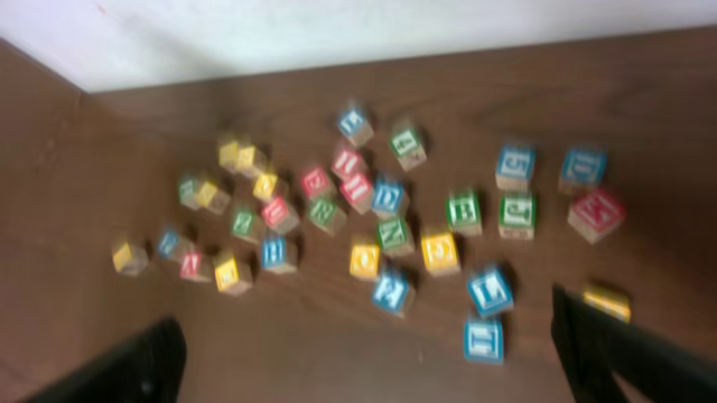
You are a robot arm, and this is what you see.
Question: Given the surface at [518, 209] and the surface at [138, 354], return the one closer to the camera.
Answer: the surface at [138, 354]

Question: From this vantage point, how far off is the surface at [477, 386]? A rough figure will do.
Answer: 313 mm

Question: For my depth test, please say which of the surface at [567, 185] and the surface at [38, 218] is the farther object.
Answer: the surface at [38, 218]

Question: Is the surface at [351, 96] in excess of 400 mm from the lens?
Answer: yes

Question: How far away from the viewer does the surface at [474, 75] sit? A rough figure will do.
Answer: 446 mm

